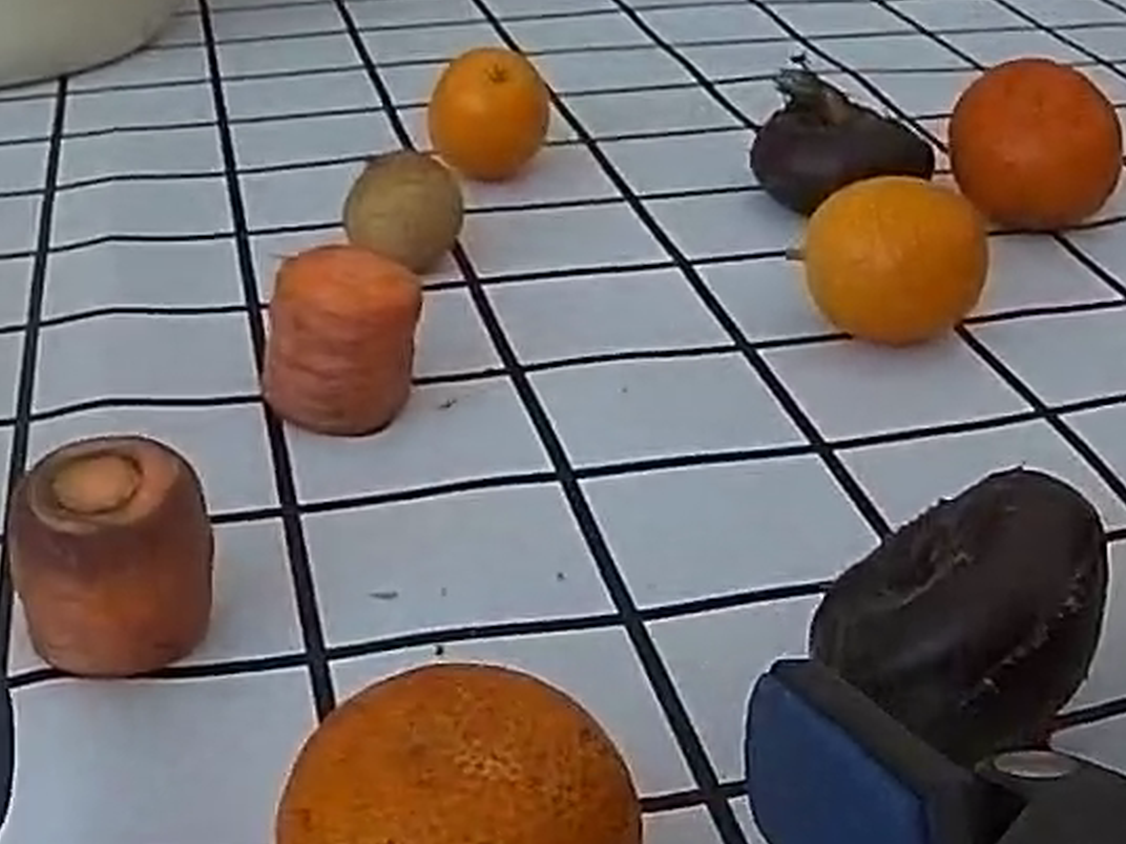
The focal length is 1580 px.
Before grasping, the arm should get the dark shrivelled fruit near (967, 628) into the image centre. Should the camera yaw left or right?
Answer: right
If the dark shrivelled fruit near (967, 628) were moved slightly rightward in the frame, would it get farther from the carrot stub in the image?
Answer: yes
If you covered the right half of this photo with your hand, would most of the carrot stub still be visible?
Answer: yes
